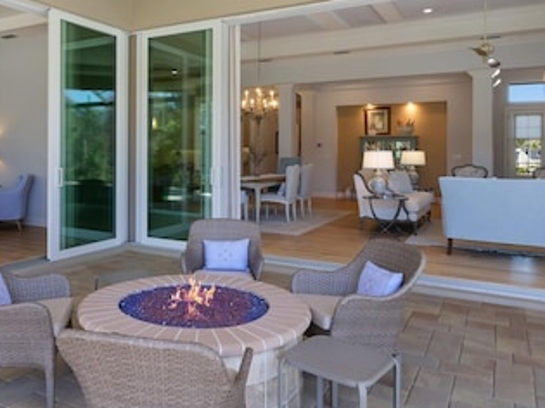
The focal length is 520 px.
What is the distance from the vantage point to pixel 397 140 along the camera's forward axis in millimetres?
14033

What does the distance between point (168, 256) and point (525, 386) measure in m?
3.90

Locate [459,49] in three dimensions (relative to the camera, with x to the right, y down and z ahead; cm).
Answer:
(333, -288, 994)

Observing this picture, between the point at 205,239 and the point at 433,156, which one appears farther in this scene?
the point at 433,156

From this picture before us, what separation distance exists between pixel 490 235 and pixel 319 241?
210 centimetres

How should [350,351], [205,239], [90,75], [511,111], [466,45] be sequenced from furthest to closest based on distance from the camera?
1. [511,111]
2. [466,45]
3. [90,75]
4. [205,239]
5. [350,351]

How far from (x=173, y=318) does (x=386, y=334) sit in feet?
3.78

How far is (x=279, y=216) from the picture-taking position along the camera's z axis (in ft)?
32.5

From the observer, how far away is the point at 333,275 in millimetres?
3510

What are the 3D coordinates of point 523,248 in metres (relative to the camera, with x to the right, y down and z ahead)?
(3.09, 0.51, 7.33)

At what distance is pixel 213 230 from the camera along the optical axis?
4.13 m

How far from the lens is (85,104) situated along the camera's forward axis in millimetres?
5776

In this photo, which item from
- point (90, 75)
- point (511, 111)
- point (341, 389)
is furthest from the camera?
point (511, 111)

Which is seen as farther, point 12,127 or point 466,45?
point 466,45

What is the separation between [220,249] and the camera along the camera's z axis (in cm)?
399

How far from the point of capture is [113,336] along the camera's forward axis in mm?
1581

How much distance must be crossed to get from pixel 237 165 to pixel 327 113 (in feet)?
26.1

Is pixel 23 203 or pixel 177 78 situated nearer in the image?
pixel 177 78

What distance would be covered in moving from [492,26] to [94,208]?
22.7 ft

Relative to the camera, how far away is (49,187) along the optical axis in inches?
211

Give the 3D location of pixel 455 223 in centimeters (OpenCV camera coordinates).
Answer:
(213, 20, 676)

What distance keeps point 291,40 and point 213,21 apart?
4.40 meters

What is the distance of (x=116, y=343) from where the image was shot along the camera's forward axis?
1.57 meters
